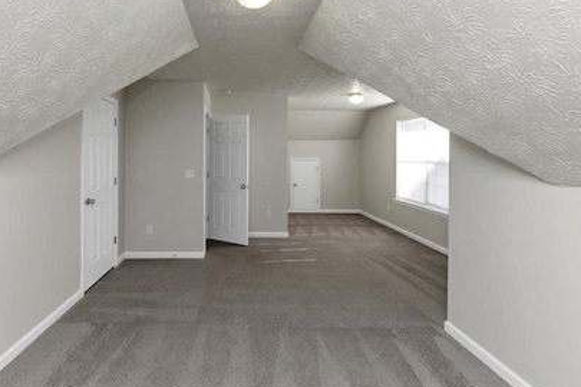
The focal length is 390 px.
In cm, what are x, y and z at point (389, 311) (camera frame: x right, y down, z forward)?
(80, 96, 349)

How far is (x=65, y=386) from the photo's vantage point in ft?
7.23

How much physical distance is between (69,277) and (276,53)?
2684 mm

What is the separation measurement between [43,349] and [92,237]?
1.35 meters

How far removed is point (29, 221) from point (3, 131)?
3.33 ft

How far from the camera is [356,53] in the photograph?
2.44m

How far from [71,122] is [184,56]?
1.24 metres

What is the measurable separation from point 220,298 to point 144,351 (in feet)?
3.51

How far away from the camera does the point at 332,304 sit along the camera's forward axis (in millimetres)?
3621

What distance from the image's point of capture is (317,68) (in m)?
4.18

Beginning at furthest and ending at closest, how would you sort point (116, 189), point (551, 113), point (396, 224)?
point (396, 224) > point (116, 189) > point (551, 113)

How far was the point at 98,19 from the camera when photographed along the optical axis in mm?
1645

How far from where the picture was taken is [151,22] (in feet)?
7.11

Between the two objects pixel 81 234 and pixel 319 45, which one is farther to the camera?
pixel 81 234

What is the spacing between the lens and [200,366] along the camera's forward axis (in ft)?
8.18

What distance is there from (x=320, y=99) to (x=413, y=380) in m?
4.77

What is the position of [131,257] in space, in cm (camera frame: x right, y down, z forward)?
(-200, 79, 484)

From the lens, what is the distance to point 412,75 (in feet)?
7.01

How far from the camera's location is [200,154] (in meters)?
4.88

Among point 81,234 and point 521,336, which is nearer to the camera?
point 521,336

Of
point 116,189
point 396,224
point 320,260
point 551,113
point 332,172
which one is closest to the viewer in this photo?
point 551,113

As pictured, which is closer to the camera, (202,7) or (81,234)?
(202,7)

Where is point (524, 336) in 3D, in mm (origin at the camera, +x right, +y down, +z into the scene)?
(1279, 772, 2440)
